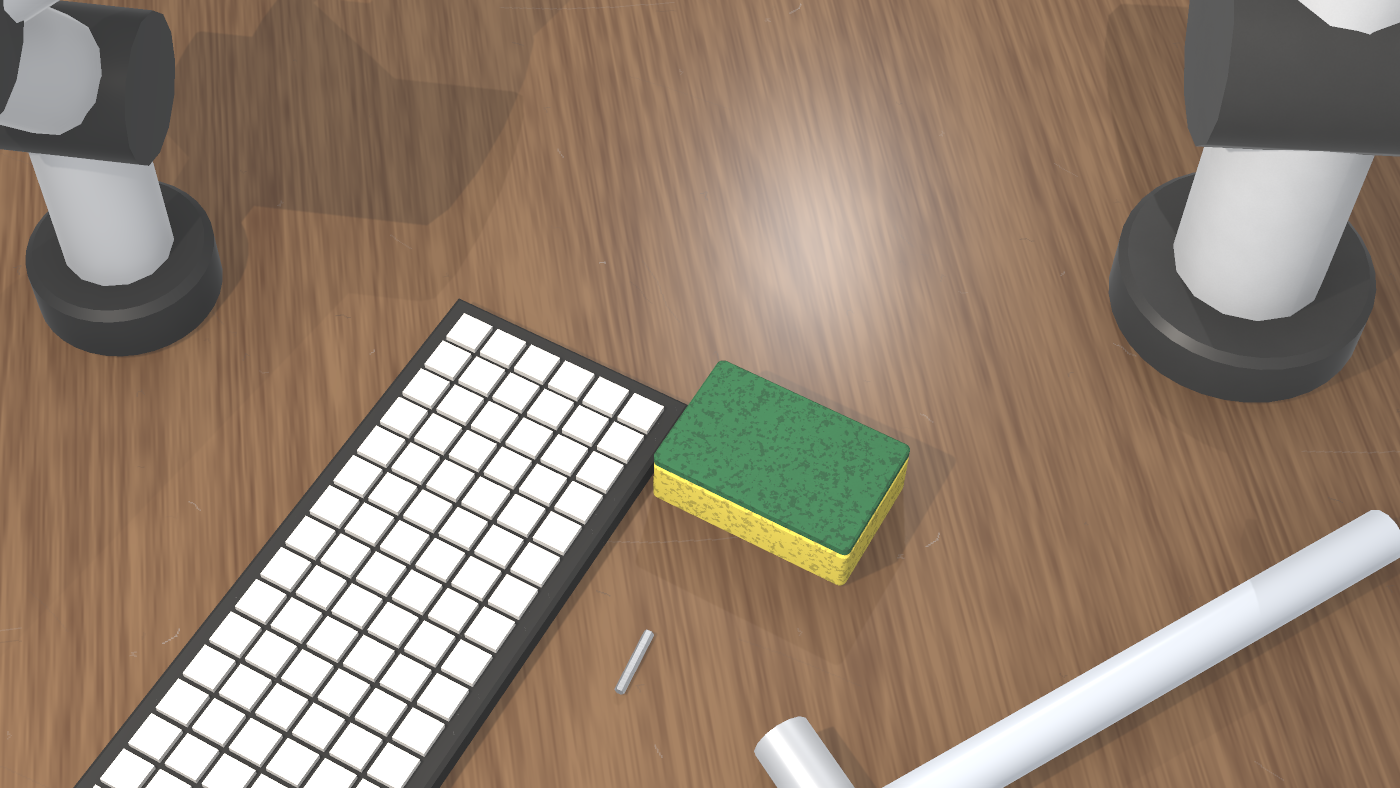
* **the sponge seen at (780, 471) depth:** 0.987 m.
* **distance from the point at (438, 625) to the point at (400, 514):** 0.061 m.
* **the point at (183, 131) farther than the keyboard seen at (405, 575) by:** 0.168 m.
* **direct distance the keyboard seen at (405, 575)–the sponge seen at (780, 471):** 0.174 m.
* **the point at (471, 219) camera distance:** 1.112 m.
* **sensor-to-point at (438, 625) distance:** 0.959 m.
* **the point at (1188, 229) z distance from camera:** 1.035 m.
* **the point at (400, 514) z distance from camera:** 0.992 m.
